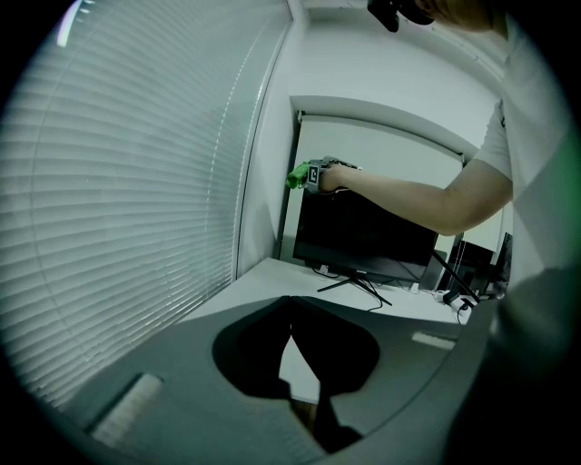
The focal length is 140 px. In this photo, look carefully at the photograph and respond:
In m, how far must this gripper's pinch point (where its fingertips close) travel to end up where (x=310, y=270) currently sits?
0.649

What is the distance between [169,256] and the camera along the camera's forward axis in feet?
0.956

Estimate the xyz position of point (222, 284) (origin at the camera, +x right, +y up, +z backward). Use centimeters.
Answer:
(-28.4, -23.1, -52.9)

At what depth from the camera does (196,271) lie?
390 mm

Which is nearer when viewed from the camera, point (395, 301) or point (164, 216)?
point (164, 216)

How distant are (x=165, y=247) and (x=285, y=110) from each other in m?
0.927

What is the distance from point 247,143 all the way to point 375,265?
2.467 feet

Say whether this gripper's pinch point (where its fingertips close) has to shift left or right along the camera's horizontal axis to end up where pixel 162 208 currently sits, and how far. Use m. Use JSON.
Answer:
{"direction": "left", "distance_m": 0.312}

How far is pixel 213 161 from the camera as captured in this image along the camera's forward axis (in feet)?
1.235

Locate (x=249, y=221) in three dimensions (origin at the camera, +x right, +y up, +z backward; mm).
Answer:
(-184, 43, -611)

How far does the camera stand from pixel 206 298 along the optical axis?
437mm

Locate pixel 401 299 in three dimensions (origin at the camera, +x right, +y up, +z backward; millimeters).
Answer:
(543, -333, -512)

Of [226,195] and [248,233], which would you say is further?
[248,233]

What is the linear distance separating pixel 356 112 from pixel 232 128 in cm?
79.2

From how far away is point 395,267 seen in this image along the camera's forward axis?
1.637 feet

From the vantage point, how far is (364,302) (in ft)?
1.599

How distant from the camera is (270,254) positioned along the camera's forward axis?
969 millimetres

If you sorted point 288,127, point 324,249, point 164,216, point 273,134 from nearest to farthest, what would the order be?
1. point 164,216
2. point 324,249
3. point 273,134
4. point 288,127

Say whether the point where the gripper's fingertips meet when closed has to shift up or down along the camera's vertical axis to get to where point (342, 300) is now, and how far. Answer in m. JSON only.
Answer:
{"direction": "down", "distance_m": 0.229}

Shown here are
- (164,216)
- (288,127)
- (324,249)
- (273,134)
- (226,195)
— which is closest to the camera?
(164,216)

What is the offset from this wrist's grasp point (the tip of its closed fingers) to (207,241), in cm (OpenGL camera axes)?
(-28.6, 1.8, -31.4)

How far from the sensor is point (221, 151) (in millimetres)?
396

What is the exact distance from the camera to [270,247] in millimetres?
953

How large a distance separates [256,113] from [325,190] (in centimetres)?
47.9

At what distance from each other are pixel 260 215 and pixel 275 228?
0.285 metres

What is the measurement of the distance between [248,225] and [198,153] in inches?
14.22
